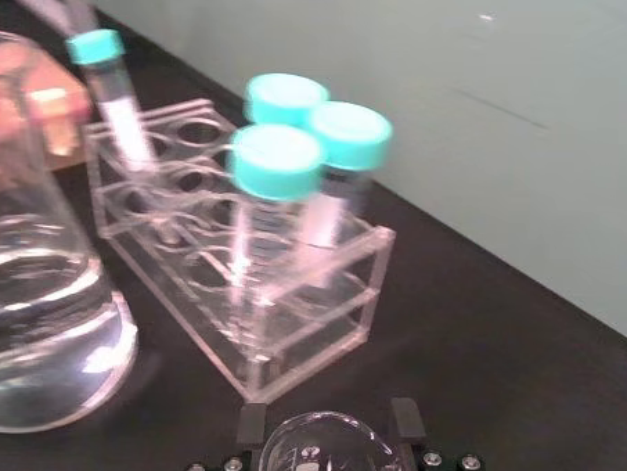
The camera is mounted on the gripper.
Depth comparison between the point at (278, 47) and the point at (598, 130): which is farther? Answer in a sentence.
Out of the point at (278, 47) and the point at (598, 130), the one further from the camera is the point at (278, 47).

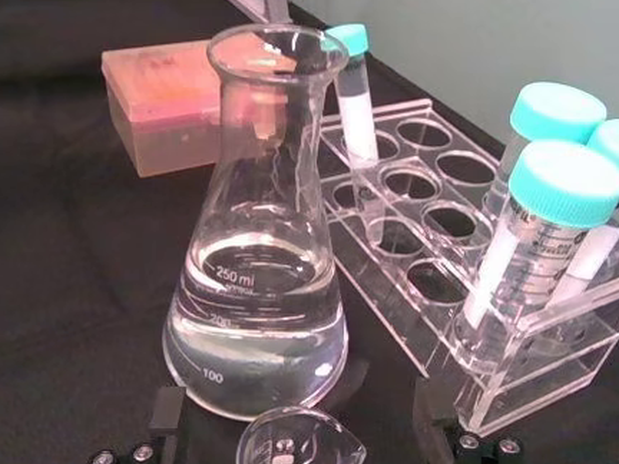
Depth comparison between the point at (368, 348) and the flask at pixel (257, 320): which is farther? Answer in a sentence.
Out of the point at (368, 348) and the flask at pixel (257, 320), the one further from the camera is the point at (368, 348).

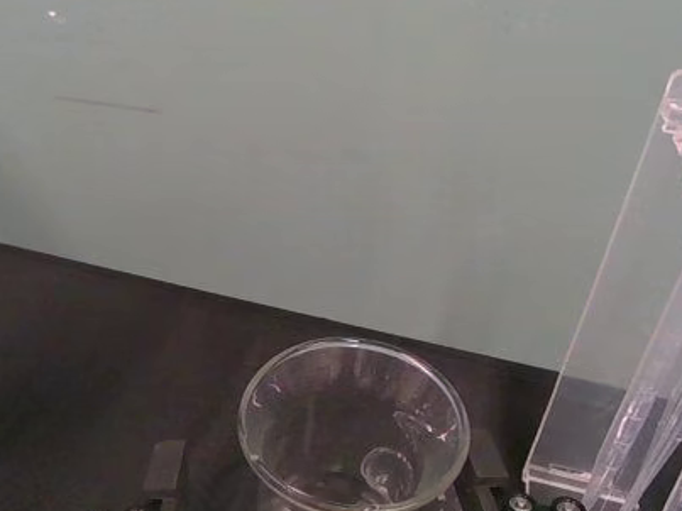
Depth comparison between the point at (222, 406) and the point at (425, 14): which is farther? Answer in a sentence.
Out of the point at (222, 406) and the point at (425, 14), the one further from the camera is the point at (425, 14).

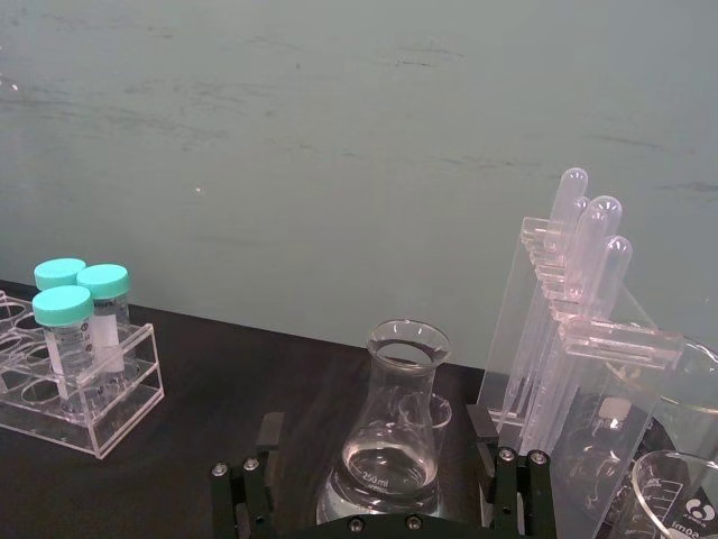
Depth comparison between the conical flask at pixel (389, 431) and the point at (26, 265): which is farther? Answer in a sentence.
Out of the conical flask at pixel (389, 431) and the point at (26, 265), the one further from the camera is the point at (26, 265).

